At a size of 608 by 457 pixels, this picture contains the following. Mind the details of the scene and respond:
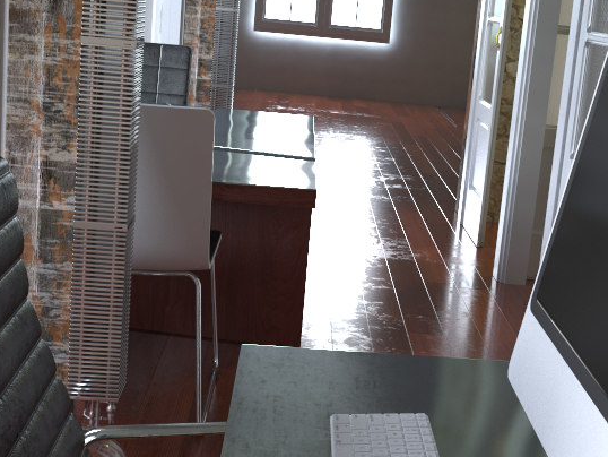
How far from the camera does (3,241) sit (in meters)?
1.11

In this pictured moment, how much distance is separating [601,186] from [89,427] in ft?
4.79

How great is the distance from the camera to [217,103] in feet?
17.4

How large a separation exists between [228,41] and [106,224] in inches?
125

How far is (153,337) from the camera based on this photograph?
11.6ft

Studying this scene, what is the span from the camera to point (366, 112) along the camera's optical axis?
34.6 feet

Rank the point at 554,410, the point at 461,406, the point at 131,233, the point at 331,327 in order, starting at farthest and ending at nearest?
the point at 331,327 → the point at 131,233 → the point at 461,406 → the point at 554,410

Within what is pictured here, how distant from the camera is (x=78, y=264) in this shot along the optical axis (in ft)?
7.31

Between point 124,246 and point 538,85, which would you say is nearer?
point 124,246

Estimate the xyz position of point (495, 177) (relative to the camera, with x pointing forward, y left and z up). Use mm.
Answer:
(5722, -1109, 297)

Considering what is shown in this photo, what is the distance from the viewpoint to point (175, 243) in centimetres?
269

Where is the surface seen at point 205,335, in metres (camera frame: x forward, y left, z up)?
(3.57, 0.34, -0.37)

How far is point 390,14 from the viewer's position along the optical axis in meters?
11.5

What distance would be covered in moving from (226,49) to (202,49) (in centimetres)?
12

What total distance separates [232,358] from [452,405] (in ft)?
7.16

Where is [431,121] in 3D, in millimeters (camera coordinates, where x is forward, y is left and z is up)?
(10263, -1317, 1107)

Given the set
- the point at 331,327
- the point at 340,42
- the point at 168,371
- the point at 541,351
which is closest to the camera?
the point at 541,351

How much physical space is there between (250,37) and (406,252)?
721 cm

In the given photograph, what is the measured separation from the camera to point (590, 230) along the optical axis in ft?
3.35

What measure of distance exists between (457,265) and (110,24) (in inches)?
117

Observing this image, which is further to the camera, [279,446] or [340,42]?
[340,42]

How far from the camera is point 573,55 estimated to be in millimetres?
3512
